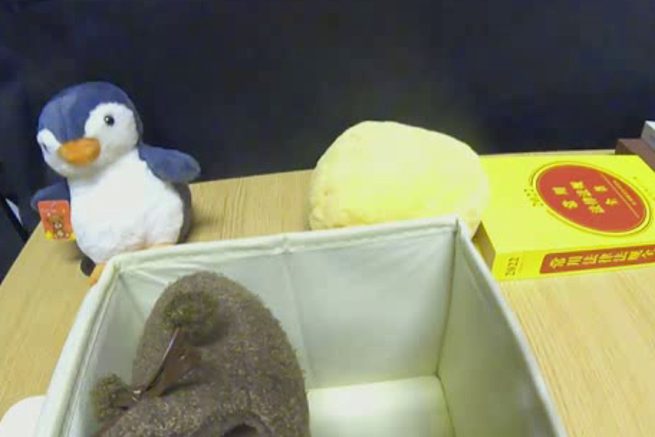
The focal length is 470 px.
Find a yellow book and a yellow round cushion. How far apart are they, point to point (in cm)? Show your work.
Yellow book: pixel (583, 213), depth ≈ 40.8 cm
Yellow round cushion: pixel (397, 174), depth ≈ 35.6 cm
Difference across the image ≈ 21.0 cm
Depth difference = 40.8 - 35.6 = 5.2 cm
Total distance = sqrt(difference across the image^2 + depth difference^2) = sqrt(21.0^2 + 5.2^2) = 21.6 cm
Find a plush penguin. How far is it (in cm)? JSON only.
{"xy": [112, 174], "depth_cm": 40.8}
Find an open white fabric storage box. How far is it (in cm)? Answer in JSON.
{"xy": [512, 358], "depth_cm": 17.0}
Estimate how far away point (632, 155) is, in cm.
48.2
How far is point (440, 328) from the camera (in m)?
0.28
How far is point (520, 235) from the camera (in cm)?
39.4
